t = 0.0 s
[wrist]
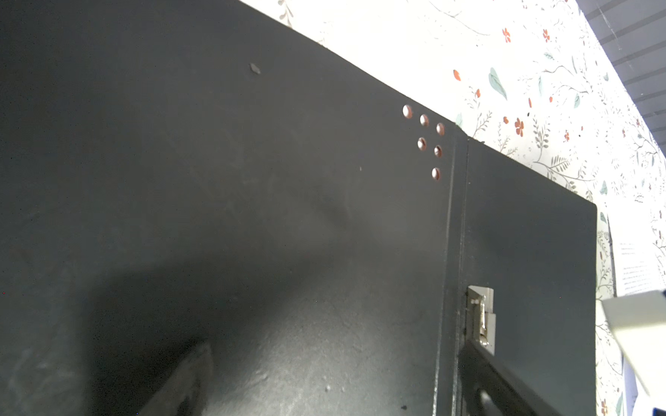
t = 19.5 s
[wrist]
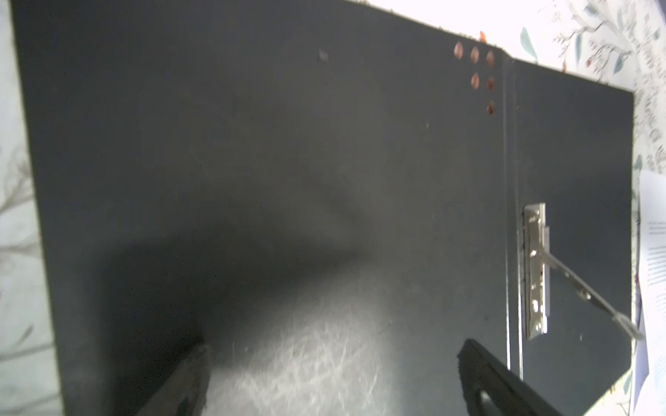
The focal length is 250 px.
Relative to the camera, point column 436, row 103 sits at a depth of 15.7 centimetres.
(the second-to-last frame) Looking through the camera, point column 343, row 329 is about 13.2 centimetres away.
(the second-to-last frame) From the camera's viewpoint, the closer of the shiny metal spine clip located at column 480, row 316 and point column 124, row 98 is point column 124, row 98.
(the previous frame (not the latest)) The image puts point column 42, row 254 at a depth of 8.3 centimetres.
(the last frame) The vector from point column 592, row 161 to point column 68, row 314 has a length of 40.2 centimetres.
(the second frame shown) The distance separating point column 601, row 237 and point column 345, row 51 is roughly 33.0 centimetres.
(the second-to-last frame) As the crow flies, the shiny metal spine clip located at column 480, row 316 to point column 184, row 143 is 20.5 centimetres.
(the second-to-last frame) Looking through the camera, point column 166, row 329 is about 9.7 centimetres away.
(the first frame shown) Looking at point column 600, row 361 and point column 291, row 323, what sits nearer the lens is point column 291, row 323.
